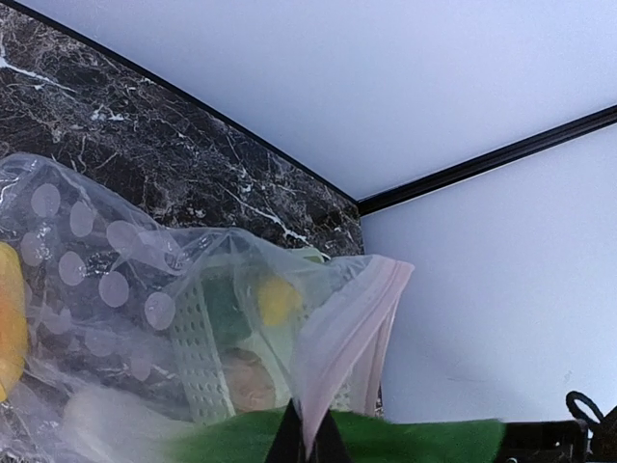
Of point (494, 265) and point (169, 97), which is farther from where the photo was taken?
point (494, 265)

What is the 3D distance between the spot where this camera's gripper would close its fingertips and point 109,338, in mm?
244

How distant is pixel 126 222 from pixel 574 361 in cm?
78.3

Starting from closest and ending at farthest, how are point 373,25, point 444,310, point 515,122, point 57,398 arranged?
point 57,398
point 373,25
point 515,122
point 444,310

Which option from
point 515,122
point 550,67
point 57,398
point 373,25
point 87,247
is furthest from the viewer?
point 515,122

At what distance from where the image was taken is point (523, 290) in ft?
1.882

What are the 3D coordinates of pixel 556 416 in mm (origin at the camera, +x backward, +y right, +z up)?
(-447, 510, -364)

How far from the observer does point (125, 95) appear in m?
0.347

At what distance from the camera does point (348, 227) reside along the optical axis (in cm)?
72.2

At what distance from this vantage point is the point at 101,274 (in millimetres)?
274

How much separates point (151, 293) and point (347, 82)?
1.337ft

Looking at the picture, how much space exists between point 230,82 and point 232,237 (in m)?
0.237

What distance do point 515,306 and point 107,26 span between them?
85.2cm

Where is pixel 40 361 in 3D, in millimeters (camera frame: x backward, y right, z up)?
(-201, -215, -106)

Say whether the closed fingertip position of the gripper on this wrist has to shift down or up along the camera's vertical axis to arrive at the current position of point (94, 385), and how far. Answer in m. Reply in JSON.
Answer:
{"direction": "down", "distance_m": 0.080}

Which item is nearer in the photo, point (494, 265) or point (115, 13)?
point (115, 13)

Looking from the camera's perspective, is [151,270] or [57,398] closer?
[57,398]

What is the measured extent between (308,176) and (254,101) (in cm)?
19.6

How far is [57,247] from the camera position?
24.7 centimetres

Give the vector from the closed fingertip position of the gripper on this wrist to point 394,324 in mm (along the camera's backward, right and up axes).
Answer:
(-642, 219, -161)

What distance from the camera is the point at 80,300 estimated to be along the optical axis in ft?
0.818

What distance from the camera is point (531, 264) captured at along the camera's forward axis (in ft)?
1.890

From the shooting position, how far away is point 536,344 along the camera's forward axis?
52.4 centimetres

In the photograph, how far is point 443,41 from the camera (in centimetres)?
40.1

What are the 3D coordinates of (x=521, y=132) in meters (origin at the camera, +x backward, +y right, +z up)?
(-0.597, 0.489, 0.221)

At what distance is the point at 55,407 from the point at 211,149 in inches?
14.77

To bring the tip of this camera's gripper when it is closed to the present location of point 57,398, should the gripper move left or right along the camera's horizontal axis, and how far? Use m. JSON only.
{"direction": "left", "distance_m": 0.203}
